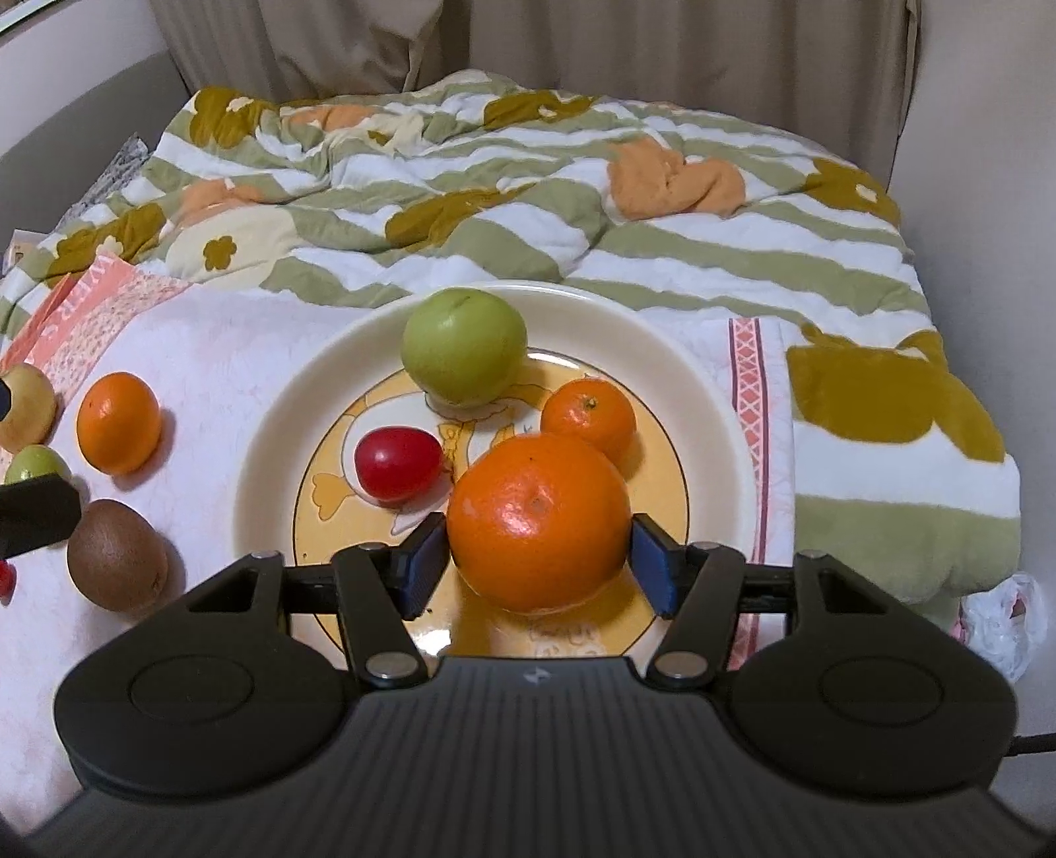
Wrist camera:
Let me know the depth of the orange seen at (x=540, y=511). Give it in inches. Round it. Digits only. 5
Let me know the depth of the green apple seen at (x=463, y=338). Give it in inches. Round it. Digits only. 8
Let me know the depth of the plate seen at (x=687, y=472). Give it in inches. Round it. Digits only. 7
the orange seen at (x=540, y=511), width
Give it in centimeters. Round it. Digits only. 5
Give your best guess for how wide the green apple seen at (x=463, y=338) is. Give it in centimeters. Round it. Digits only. 5
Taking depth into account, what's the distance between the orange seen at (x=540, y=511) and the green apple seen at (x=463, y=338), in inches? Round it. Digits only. 4
